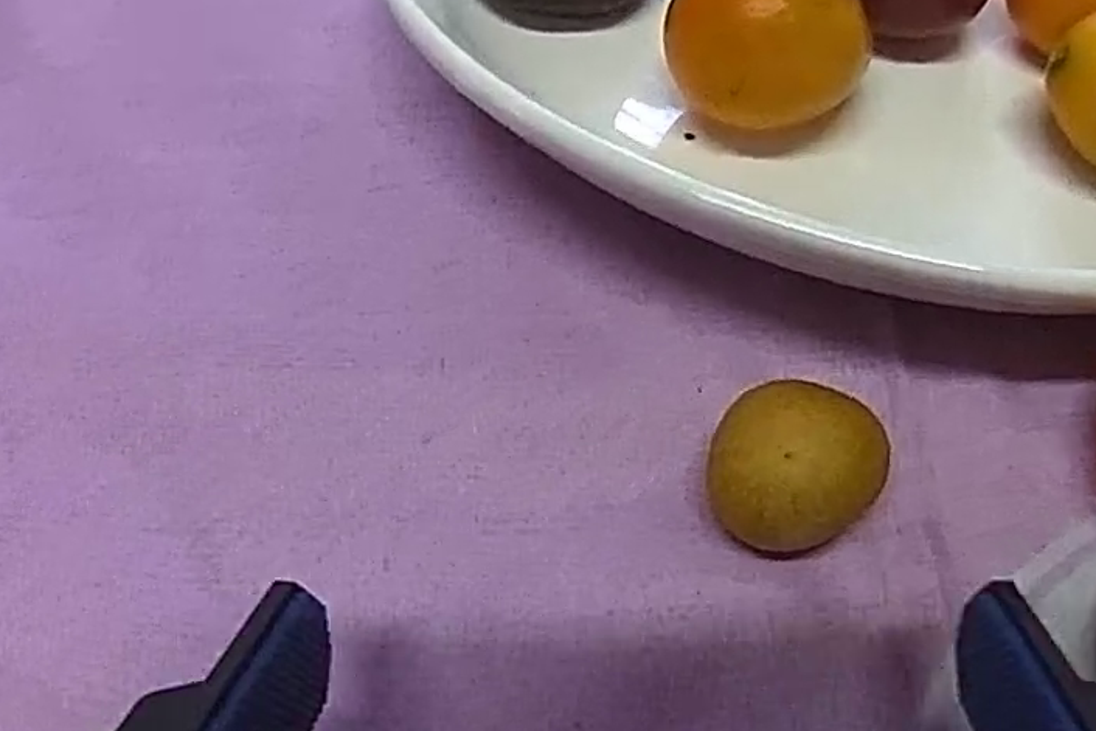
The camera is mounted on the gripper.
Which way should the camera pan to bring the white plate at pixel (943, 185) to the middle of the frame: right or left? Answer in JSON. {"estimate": "right"}
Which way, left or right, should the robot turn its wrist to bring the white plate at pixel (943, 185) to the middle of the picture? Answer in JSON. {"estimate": "right"}
